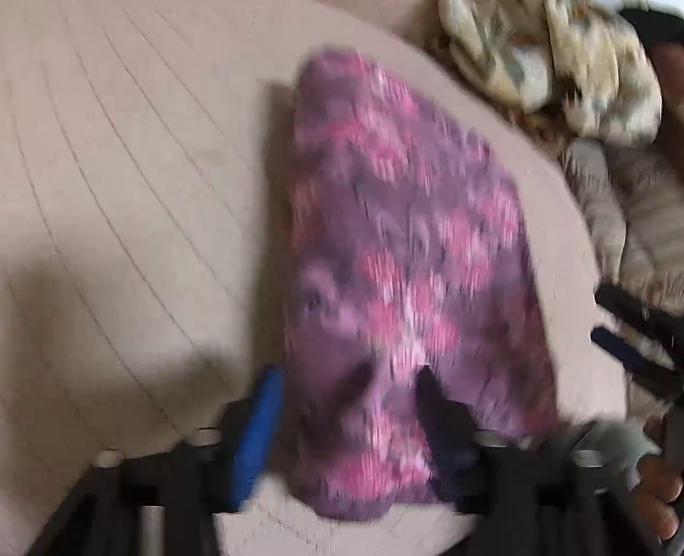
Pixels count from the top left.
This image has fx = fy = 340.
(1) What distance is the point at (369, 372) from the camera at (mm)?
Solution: Around 134 mm
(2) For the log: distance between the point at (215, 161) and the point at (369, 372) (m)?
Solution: Around 0.162 m
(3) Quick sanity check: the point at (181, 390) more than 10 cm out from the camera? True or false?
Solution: True
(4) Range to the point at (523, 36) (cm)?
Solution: Around 39.5 cm
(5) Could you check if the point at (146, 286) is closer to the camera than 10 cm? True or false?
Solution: False
